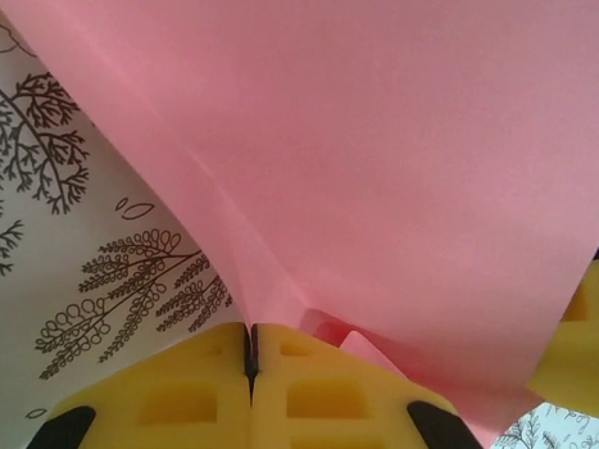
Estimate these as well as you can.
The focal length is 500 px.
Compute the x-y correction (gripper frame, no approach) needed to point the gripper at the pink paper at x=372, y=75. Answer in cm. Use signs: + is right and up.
(2.0, 4.9)

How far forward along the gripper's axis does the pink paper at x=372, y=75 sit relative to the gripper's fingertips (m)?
0.012

